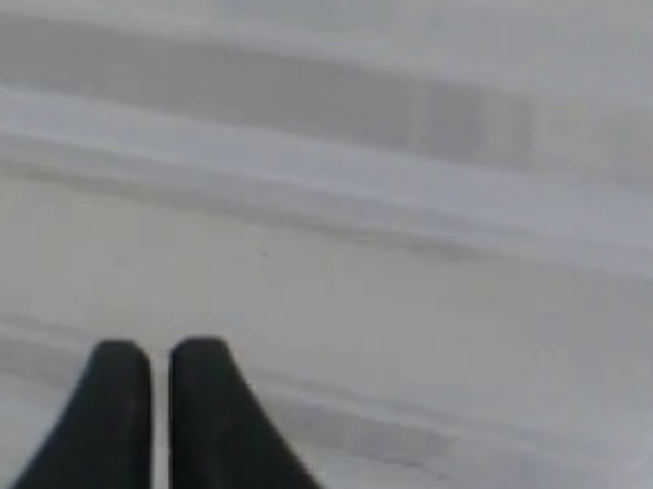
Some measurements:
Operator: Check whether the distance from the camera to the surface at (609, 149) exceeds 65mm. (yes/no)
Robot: Yes.
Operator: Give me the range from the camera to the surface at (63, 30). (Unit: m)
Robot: Approximately 0.135m.
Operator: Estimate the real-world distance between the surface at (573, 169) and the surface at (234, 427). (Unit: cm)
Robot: Approximately 7.0cm.
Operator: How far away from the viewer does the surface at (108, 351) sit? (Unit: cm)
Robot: Approximately 11.3cm.
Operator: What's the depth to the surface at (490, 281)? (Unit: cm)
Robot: Approximately 17.8cm.
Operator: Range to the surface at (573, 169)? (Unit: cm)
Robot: Approximately 14.9cm.
